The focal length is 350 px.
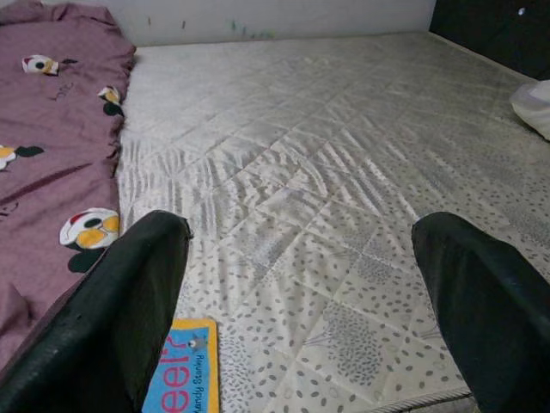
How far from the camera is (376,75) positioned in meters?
1.088

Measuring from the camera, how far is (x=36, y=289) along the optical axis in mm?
438

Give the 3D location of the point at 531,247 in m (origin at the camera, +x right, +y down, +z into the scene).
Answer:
(0.395, 0.067, 0.539)

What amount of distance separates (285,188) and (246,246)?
0.155 meters

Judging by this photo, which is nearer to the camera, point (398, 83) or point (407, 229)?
point (407, 229)

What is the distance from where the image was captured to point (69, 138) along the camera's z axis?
72.5cm

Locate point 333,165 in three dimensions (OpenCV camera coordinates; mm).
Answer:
(115, -76, 698)

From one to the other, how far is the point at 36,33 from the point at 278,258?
3.477 ft

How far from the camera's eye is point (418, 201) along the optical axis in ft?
2.021

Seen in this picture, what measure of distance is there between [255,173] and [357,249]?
0.826 feet

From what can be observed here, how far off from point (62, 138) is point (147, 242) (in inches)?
30.74

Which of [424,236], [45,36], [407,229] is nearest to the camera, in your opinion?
[424,236]

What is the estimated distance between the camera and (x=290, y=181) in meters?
0.653

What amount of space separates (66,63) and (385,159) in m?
0.926

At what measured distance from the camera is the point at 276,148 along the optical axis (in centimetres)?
74.2

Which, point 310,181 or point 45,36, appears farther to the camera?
point 45,36

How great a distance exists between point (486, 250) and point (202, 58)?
1.223 m

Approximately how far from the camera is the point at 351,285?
1.565 ft

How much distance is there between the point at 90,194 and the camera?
583 millimetres

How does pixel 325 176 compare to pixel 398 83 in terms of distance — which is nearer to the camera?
pixel 325 176

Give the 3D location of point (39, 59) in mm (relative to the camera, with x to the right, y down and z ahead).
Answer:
(-661, -404, 979)

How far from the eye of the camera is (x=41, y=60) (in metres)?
0.981

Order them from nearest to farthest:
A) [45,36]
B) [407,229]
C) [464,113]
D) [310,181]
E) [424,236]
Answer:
[424,236]
[407,229]
[310,181]
[464,113]
[45,36]
